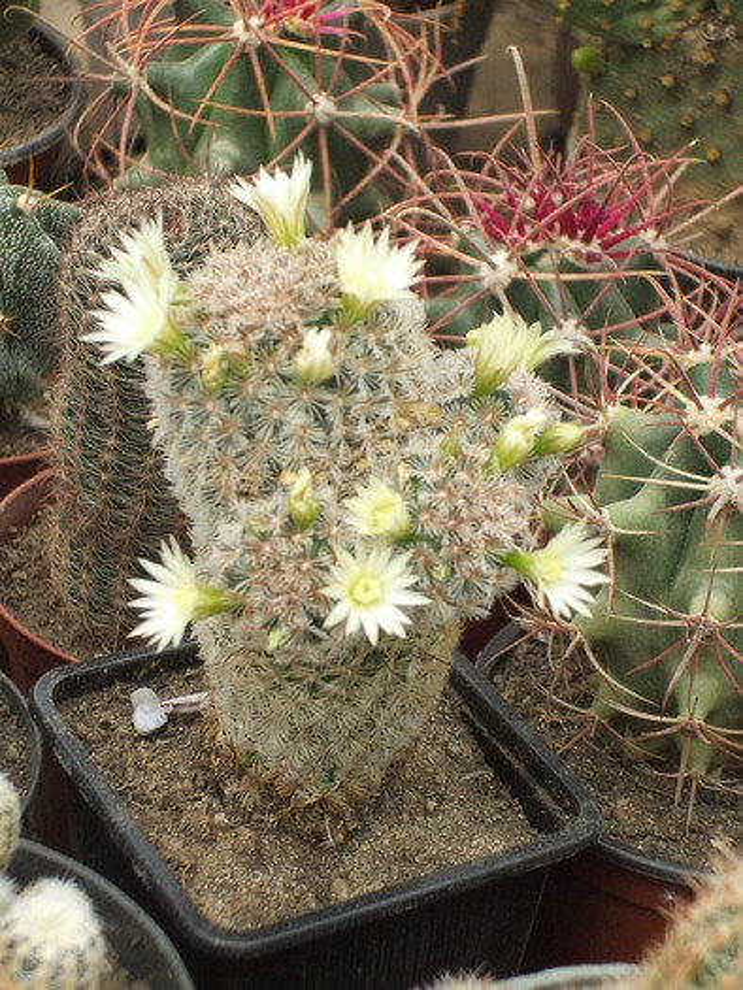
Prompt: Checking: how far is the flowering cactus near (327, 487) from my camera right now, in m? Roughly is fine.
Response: ~0.37 m

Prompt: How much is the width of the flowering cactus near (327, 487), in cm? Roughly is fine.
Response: ~8 cm

